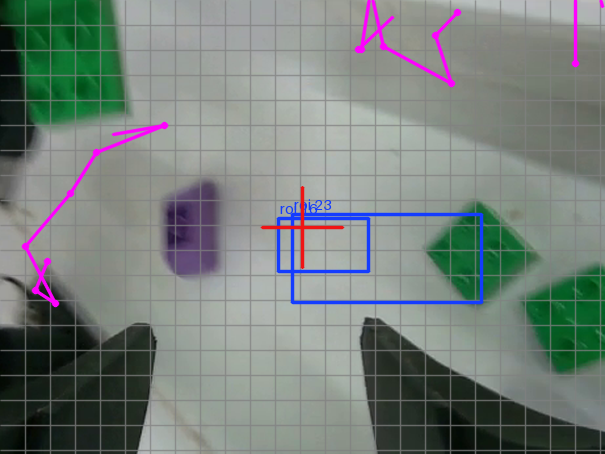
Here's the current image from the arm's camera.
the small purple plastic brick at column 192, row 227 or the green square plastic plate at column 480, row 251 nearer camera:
the green square plastic plate
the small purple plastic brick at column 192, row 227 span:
0.059 m
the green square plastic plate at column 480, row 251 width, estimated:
0.031 m
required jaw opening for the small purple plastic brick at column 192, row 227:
0.035 m
